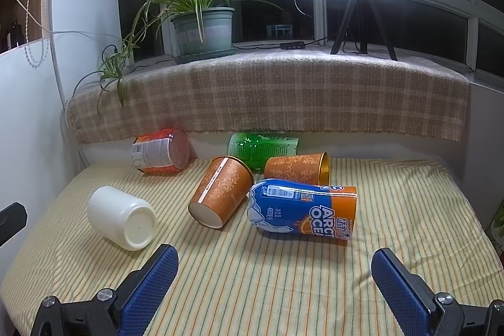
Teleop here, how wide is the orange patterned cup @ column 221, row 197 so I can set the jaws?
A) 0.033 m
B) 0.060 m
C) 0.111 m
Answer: B
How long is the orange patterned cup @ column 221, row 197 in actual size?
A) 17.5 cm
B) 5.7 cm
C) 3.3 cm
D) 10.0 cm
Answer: D
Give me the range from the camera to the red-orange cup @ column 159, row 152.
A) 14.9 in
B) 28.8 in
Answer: A
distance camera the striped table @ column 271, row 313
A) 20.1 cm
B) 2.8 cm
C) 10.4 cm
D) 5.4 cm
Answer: A
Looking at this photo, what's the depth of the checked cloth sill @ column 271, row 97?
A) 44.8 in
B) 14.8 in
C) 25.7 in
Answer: B
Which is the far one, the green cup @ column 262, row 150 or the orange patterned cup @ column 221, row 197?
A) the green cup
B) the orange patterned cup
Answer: A
